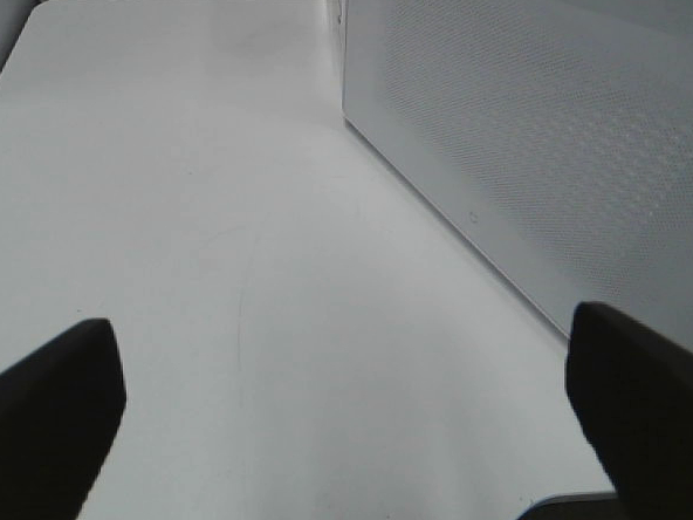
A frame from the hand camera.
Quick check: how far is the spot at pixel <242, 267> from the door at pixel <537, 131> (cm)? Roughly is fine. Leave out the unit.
23
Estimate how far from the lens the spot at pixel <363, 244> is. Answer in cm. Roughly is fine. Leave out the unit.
46
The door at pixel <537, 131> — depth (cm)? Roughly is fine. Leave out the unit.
34
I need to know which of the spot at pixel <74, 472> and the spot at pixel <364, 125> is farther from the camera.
spot at pixel <364, 125>
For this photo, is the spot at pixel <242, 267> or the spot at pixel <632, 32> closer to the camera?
spot at pixel <632, 32>
